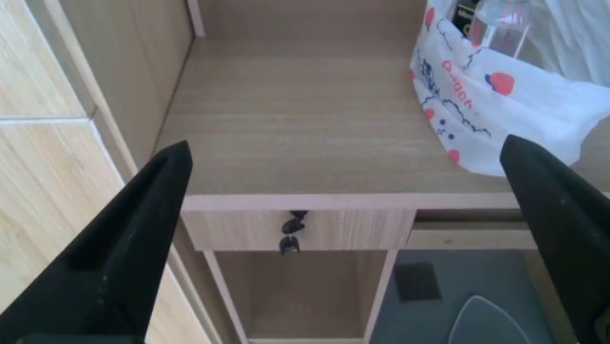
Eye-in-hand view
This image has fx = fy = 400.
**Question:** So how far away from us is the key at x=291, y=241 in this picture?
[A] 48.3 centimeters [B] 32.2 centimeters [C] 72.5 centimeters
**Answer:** [A] 48.3 centimeters

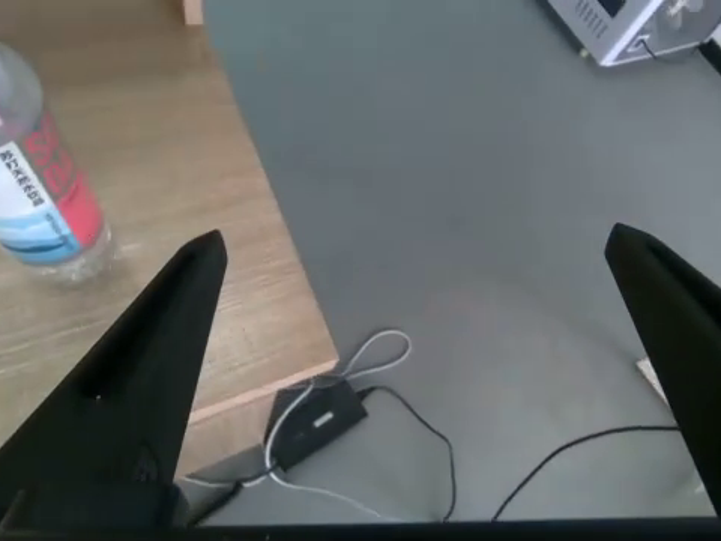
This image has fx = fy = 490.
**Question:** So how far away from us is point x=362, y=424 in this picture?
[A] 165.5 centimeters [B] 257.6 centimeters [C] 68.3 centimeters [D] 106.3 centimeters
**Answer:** [D] 106.3 centimeters

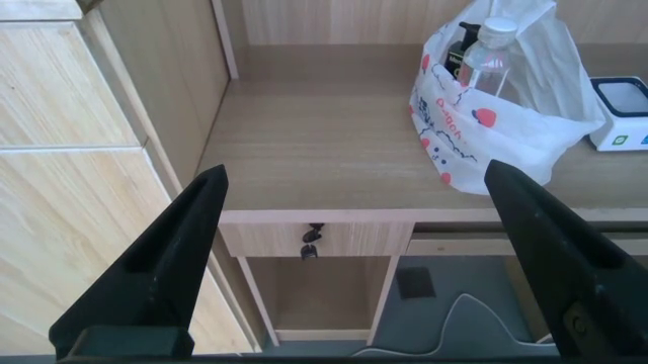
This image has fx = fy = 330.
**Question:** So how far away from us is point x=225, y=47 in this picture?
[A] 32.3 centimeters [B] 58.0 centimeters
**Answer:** [B] 58.0 centimeters

